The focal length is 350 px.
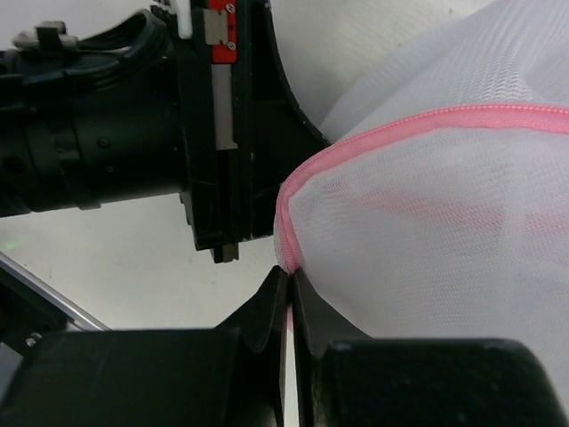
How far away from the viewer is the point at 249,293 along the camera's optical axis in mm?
257

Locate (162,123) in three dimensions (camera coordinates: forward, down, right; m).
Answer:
(0.118, -0.033, -0.044)

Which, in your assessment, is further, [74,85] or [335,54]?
[335,54]

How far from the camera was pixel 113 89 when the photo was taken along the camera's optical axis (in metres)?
0.113

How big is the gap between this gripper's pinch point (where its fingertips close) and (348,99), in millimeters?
100

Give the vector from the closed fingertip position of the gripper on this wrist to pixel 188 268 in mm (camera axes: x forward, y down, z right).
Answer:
(114, 19, -76)

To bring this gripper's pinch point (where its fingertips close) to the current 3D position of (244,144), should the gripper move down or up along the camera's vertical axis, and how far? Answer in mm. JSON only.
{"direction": "up", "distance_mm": 45}

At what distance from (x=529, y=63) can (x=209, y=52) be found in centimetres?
14.8

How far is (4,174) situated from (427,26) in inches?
7.49

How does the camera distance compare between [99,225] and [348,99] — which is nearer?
[348,99]

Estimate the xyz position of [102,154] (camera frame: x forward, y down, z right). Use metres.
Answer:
(0.115, -0.021, -0.062)

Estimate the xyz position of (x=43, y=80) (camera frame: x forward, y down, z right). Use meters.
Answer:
(0.104, -0.042, -0.075)

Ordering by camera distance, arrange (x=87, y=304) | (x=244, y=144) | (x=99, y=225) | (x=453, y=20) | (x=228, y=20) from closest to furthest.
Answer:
(x=228, y=20), (x=244, y=144), (x=453, y=20), (x=99, y=225), (x=87, y=304)

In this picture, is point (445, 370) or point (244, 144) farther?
point (244, 144)

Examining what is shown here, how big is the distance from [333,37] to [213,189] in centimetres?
11.7

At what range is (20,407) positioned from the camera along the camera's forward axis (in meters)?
0.030

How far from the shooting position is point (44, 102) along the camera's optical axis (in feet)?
0.349

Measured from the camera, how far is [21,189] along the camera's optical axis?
110 mm

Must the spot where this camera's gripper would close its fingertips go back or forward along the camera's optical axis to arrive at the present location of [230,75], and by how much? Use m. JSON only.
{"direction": "back", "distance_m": 0.039}

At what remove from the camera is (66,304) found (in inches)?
12.06

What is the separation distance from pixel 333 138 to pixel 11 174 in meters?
0.147

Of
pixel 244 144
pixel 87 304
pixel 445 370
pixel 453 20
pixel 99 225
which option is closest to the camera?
pixel 445 370

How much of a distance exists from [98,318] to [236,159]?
25.9cm

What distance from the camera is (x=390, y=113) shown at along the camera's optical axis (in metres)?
0.176

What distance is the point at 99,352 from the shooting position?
0.108ft

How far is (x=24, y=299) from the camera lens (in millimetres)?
305

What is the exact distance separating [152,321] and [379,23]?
27.2 cm
